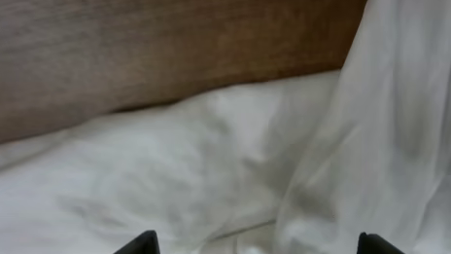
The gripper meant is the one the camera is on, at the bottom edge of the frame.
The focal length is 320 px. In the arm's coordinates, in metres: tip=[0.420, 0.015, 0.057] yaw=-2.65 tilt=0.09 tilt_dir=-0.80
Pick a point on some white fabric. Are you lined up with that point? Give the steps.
White fabric: pixel (271, 167)
Where the gripper would land: (269, 158)
Gap right in the image ≈ 0.000 m
Gap up in the image ≈ -0.006 m
Image right, in the arm's axes = (cos(yaw), sin(yaw)) = (cos(-2.65), sin(-2.65)) = (-0.882, -0.472)
Image up, in the arm's axes = (-sin(yaw), cos(yaw)) = (0.472, -0.882)
Move = gap right * image right + gap up * image up = 0.000 * (-0.882, -0.472) + (-0.006) * (0.472, -0.882) = (-0.003, 0.005) m
Goal = tip + move = (0.420, 0.015) + (-0.003, 0.005) = (0.417, 0.020) m
Distance to move = sqrt((-0.003)^2 + 0.005^2) = 0.006 m
Lined up (within 0.02 m)? 0.006 < 0.02, so yes
